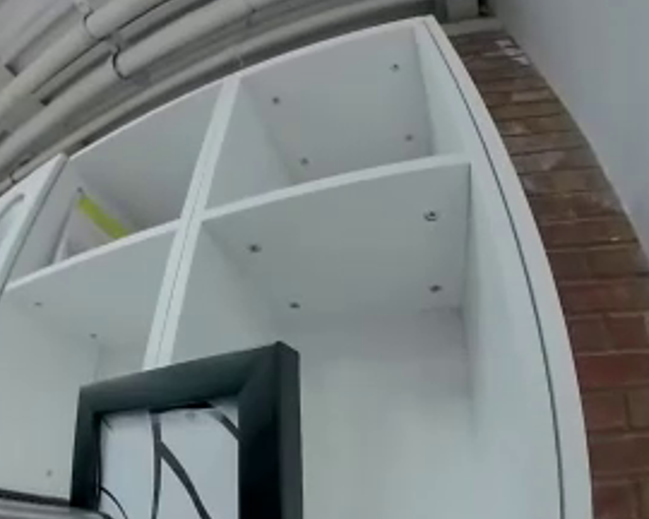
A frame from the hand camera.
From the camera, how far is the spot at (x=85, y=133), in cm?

138 cm

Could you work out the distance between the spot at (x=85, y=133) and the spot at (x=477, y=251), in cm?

164 cm

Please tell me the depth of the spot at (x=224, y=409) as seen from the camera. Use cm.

11 cm

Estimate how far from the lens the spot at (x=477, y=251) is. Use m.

0.34 m

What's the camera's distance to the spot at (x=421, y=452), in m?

0.38 m

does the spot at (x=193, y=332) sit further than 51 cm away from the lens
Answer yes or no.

no

